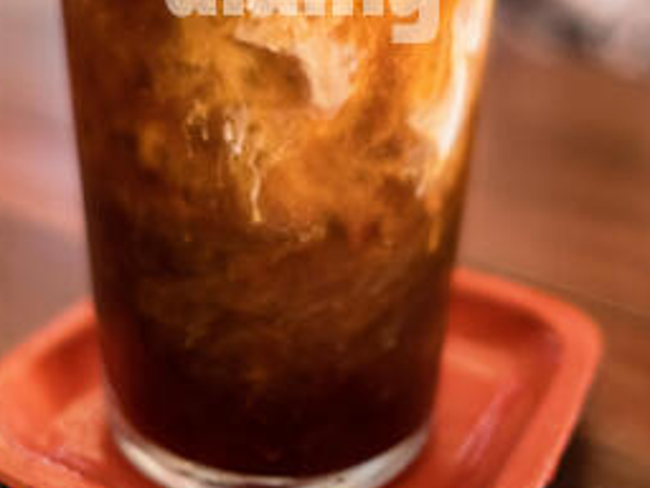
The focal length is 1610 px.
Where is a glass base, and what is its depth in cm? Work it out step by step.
Position in the image: (260, 486)
Opposite edges: (125, 456), (404, 468)
Size in pixels = sqrt((404 - 125)^2 + (468 - 456)^2) = 279 px
Actual size: about 5.0 cm
Depth = focal length * actual size / size in pixels = 1610 * 5.0 / 279 = 28.9 cm
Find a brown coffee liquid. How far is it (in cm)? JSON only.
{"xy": [265, 130], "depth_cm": 27.3}
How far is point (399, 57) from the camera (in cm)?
27.7
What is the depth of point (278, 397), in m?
0.286
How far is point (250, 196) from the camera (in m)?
0.276
